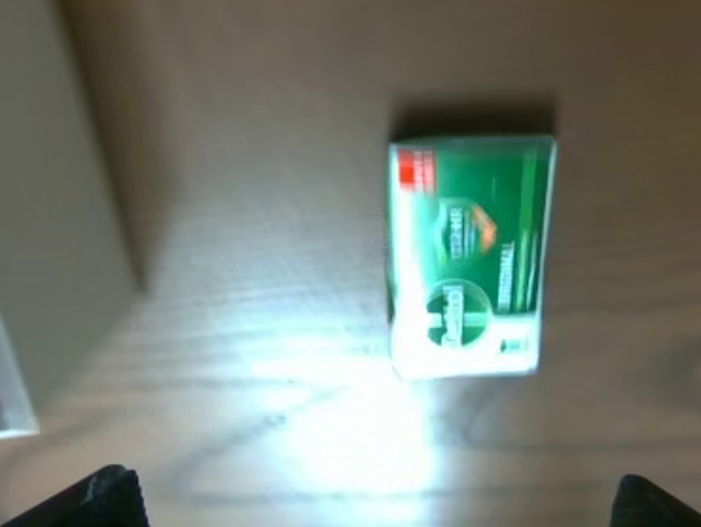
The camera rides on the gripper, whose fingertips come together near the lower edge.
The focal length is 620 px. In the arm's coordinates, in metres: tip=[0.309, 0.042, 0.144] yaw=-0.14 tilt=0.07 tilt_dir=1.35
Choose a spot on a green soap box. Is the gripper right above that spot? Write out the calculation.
Green soap box: at (472, 184)
Going straight down, the gripper lands at: (368, 246)
Offset right in the picture ≈ 0.034 m
Offset up in the picture ≈ 0.029 m
Picture right, in the arm's axes = (cos(yaw), sin(yaw)) = (cos(-0.14), sin(-0.14)) = (0.990, -0.140)
Picture up, in the arm's axes = (-sin(yaw), cos(yaw)) = (0.140, 0.990)
Move = offset right × picture right + offset up × picture up = 0.034 × (0.990, -0.140) + 0.029 × (0.140, 0.990) = (0.038, 0.024) m
Target = tip + move = (0.309, 0.042) + (0.038, 0.024) = (0.347, 0.066) m
Distance to move = √(0.038² + 0.024²) = 0.045 m
Lined up (within 0.02 m)? 0.045 ≥ 0.02, so no
